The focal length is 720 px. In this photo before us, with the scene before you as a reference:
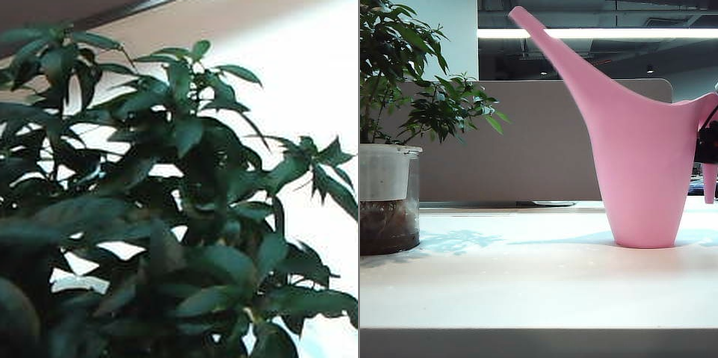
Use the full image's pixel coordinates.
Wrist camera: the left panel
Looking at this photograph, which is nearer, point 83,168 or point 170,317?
point 170,317

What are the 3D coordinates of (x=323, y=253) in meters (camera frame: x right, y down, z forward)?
(0.110, 0.058, 0.557)

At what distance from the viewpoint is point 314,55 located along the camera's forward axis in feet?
2.363

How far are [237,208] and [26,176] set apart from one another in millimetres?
74

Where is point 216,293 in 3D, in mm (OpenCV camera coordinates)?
(11, 33, 215)

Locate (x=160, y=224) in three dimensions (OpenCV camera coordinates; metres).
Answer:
(-0.006, 0.014, 0.239)

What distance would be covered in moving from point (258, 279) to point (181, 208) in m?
0.047

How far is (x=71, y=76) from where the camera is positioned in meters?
0.283

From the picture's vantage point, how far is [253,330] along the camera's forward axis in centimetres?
21.6

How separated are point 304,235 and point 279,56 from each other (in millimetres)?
230

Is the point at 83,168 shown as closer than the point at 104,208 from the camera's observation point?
No

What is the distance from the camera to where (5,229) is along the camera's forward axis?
0.202 m

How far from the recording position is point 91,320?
0.229m

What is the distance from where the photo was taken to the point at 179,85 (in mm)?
283

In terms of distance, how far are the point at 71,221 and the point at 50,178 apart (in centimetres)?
5.0

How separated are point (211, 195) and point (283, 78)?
18.42 inches

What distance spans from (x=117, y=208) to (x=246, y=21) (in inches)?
23.05

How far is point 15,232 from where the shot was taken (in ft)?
0.664

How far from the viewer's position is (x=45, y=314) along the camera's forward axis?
21.8cm

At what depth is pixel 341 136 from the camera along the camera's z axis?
63.6cm
